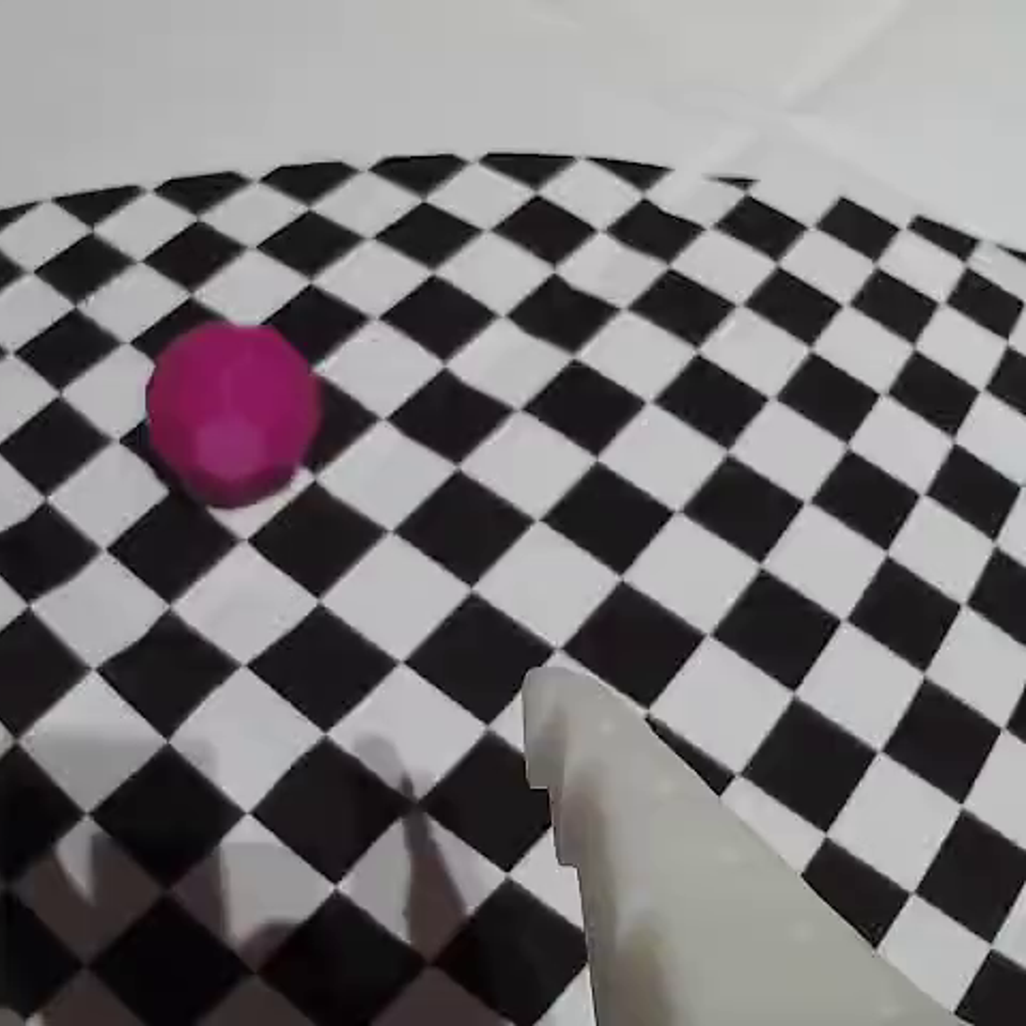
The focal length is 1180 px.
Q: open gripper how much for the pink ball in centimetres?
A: The pink ball measures 3.4 centimetres across.
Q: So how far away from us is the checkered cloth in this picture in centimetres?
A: In this image, the depth of the checkered cloth is roughly 23.2 centimetres.
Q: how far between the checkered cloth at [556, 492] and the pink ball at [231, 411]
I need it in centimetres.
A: The Euclidean distance from the checkered cloth to the pink ball measures 6.7 centimetres.
